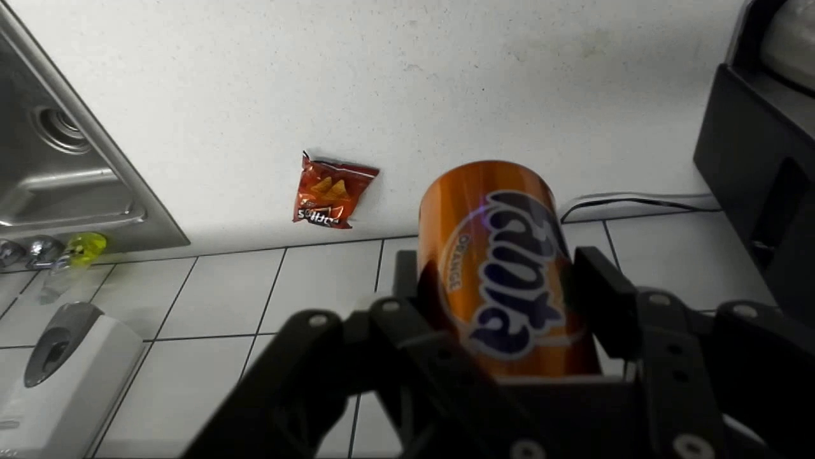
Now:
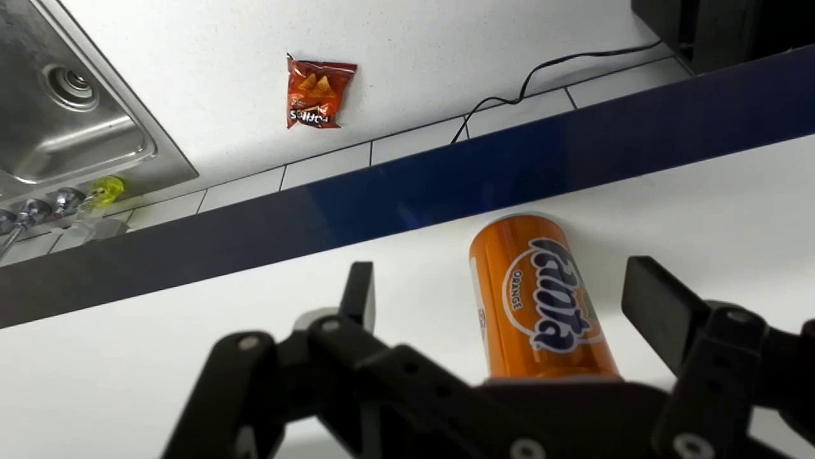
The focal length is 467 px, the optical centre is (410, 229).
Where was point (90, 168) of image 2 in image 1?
[72, 220]
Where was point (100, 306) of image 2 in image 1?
out of view
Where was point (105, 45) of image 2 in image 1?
[101, 112]
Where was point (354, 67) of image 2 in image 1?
[375, 172]
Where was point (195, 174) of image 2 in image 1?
[186, 243]
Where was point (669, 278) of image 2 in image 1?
on the gripper
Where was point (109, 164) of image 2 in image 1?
[93, 220]
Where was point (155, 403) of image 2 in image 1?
out of view
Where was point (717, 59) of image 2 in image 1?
[801, 290]
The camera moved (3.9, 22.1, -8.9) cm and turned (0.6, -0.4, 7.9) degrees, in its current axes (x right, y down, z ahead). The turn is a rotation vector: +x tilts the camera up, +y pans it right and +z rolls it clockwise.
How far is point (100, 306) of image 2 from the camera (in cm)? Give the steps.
Same point in image 1: out of view, so can't triangulate
Estimated depth ~ 30.2 cm
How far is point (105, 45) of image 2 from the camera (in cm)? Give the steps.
Same point in image 1: (101, 112)
Lens distortion: small
Corrected for the turn = (101, 112) rotated by (-0.6, 0.4, -7.9) degrees = (94, 161)
Shift in y = 161 - 45 = 116 px
Pixels from centre = 161 - 229 = -68 px
Depth = (focal length * move down - pixels from centre * move ahead) / shift = (467 * 22.1 - (-68) * (-8.9)) / 116 = (10320.7 - 605.2) / 116 = 9715.5 / 116 = 83.8 cm
